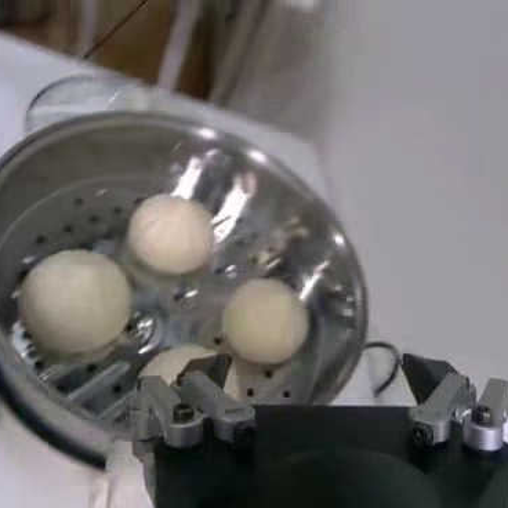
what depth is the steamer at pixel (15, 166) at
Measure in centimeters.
31.6 centimeters
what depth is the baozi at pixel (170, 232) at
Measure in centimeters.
37.9 centimeters
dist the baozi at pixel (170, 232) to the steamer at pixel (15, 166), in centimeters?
12.0 centimeters
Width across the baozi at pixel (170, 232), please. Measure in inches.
2.9 inches
